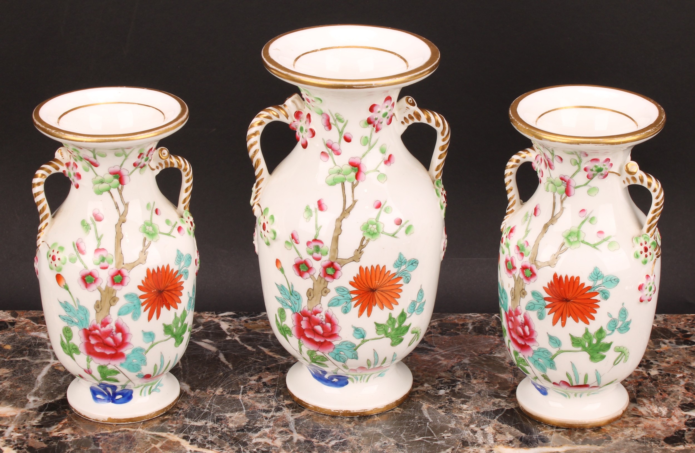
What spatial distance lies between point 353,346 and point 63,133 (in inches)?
34.8

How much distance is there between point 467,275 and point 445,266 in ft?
0.28

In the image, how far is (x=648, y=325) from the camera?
2.57m

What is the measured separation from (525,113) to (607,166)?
0.24 metres

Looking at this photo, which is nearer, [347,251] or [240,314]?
[347,251]

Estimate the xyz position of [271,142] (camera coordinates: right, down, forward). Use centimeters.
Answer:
(-27, -29, 360)

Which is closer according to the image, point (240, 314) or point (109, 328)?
point (109, 328)

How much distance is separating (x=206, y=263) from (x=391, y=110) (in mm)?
1362

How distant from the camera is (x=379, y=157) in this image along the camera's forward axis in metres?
2.53

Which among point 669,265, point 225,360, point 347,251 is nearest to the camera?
point 347,251

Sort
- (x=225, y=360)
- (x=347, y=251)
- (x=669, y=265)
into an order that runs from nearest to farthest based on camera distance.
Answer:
(x=347, y=251) < (x=225, y=360) < (x=669, y=265)

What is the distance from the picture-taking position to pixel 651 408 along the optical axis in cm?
274

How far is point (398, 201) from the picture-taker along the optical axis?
2.52 meters

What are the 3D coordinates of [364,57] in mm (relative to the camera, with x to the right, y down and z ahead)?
(44, -438, 2680)

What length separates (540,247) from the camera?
250 centimetres

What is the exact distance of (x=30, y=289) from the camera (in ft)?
11.6

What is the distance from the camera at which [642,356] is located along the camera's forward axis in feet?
9.20

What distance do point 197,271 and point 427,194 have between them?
3.55 feet

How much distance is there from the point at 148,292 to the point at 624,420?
1.27 meters

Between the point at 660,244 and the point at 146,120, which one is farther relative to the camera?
the point at 660,244

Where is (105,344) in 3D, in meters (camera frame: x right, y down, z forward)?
(-0.60, 0.29, 2.57)

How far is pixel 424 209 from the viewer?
2557 millimetres

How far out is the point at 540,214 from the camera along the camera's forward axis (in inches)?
99.4
